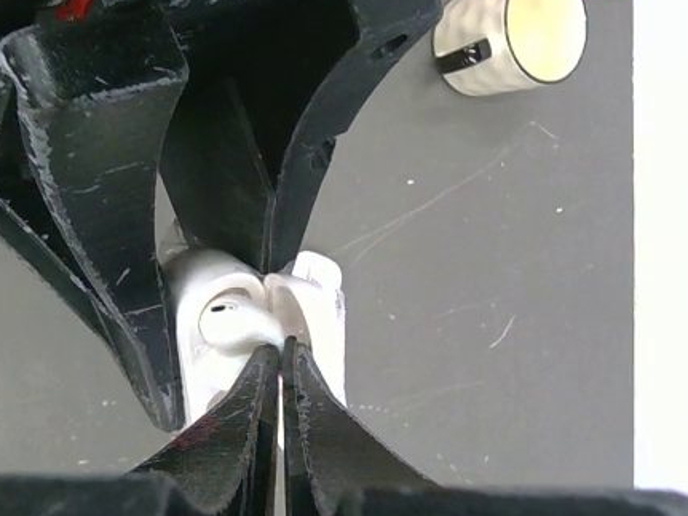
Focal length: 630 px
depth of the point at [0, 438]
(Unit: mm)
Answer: 374 mm
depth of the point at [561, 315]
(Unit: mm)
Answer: 647 mm
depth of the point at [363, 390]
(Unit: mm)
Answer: 521 mm
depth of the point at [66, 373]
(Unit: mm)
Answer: 392 mm
